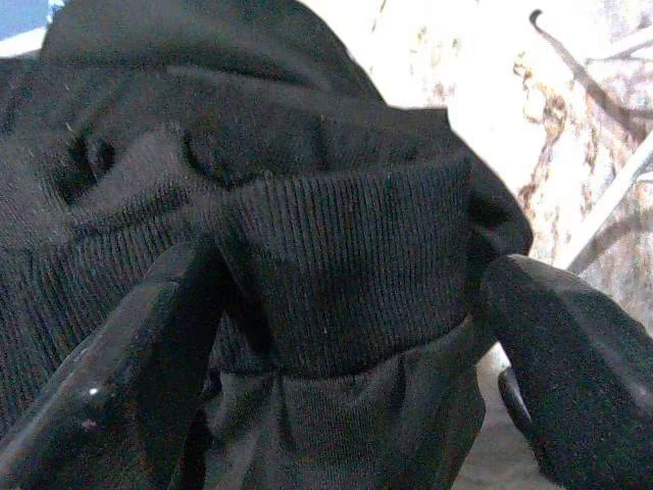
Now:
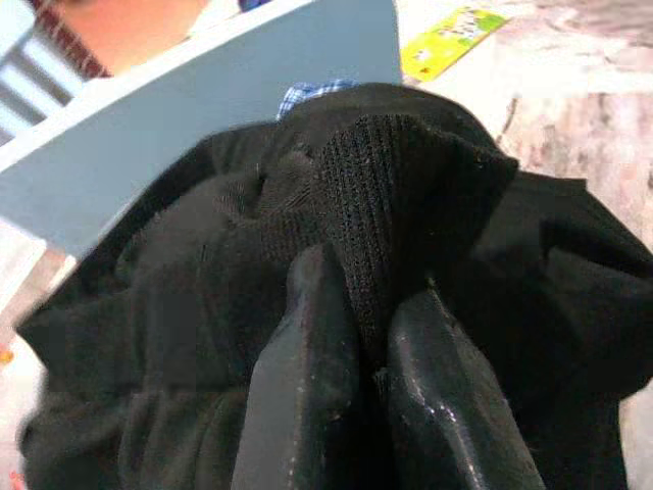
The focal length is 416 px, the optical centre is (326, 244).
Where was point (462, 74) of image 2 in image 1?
out of view
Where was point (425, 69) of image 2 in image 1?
out of view
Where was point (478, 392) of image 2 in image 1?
on the gripper
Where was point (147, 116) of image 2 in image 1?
out of view
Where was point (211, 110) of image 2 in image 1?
out of view
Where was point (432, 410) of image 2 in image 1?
on the gripper
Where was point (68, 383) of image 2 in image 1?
out of view
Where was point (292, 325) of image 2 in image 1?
on the gripper
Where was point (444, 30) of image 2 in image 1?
out of view
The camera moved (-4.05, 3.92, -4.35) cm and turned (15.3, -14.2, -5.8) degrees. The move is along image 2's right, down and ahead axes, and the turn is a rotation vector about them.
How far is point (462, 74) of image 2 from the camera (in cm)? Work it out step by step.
Match in image 1: out of view, so can't triangulate
Depth by eye ~ 107.7 cm
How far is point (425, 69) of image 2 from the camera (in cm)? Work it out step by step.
Match in image 1: out of view, so can't triangulate
Depth by eye ~ 112.9 cm
